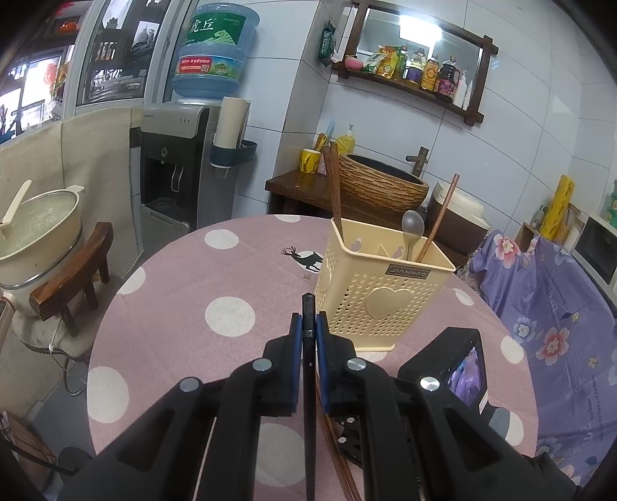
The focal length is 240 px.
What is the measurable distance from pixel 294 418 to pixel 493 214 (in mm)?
1365

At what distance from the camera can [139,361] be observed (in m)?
0.203

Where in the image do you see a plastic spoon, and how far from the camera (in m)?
(411, 227), 0.276 m

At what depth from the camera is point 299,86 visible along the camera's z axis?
28.55 inches

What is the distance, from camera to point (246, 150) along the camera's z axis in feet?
2.405

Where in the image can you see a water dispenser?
[181,162]

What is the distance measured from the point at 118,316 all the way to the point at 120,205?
74.1 centimetres

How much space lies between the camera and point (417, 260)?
0.950 feet

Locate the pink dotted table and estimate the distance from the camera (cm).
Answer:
(185, 278), 33.6 cm

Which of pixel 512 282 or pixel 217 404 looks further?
pixel 512 282

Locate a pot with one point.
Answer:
(34,231)

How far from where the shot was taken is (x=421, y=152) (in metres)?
0.924

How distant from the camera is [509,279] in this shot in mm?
642

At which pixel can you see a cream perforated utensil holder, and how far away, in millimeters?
[380,293], 237 millimeters

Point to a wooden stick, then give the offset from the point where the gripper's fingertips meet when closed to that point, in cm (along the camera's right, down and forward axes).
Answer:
(439, 216), offset (17.4, -9.2, 14.7)

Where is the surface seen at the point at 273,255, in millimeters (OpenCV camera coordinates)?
(-69, -8, 447)

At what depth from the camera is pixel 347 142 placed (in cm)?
103.5

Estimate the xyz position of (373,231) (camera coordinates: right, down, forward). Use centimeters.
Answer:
(7.5, -3.3, 27.1)

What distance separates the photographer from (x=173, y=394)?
0.056 meters

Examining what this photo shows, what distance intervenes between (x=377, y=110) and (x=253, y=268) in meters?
1.035

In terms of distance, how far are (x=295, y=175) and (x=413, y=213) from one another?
0.790 meters

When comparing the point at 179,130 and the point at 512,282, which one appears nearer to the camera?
the point at 179,130

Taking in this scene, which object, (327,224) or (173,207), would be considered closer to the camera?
(327,224)
